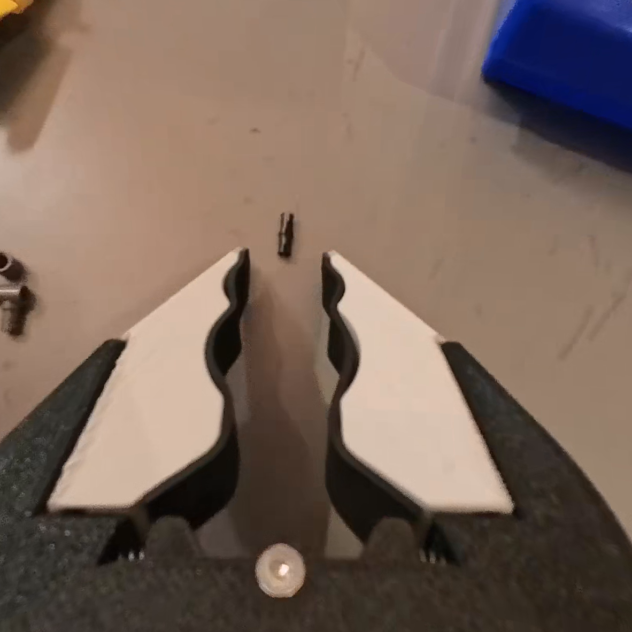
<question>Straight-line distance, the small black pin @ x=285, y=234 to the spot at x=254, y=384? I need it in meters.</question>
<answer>about 0.055 m</answer>
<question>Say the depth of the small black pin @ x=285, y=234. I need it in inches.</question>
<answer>about 6.2 in</answer>
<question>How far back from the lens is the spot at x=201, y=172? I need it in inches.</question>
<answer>about 6.4 in</answer>
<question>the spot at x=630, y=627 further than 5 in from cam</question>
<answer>nope</answer>
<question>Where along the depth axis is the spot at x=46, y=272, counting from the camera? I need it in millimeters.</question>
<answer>about 145 mm</answer>
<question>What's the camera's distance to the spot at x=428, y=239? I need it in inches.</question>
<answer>about 6.7 in</answer>
